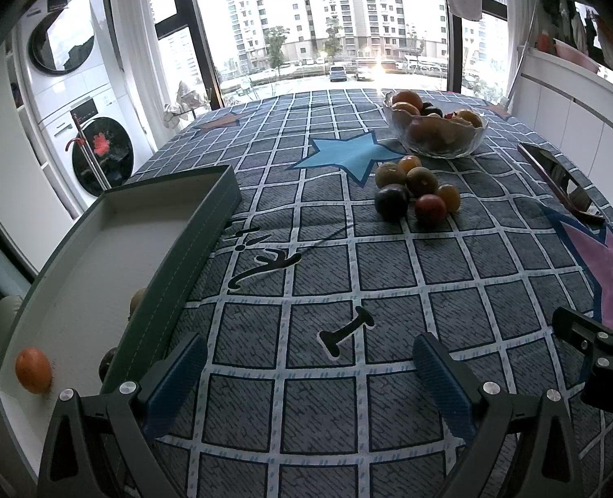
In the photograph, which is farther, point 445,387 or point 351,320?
point 351,320

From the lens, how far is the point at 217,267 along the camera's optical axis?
0.16 meters

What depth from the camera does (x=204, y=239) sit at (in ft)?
0.55

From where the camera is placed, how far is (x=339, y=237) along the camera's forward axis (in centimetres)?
16.9

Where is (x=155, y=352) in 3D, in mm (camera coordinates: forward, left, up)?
(114, 85, -57)

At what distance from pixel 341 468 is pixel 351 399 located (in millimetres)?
33

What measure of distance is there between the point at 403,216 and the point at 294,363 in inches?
4.98

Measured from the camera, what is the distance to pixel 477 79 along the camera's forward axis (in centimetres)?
130.4

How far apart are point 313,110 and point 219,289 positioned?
15.01 inches

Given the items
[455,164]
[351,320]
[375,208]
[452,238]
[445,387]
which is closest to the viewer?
[445,387]

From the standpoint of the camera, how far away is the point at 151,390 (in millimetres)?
62

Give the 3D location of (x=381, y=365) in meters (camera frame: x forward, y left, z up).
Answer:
(0.107, -0.035, -0.055)

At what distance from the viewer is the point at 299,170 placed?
24.5cm

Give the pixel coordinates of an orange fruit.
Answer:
[33,370]

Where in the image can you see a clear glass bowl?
(436, 144)

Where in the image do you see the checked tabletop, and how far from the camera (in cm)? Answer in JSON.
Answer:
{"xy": [319, 392], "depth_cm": 10.2}

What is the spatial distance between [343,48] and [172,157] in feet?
6.75

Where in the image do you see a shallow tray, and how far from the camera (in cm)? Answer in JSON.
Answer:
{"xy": [192, 244], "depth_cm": 15.3}

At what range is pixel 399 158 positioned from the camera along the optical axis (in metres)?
0.24

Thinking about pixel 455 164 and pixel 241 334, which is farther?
pixel 455 164

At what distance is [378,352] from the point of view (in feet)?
0.37
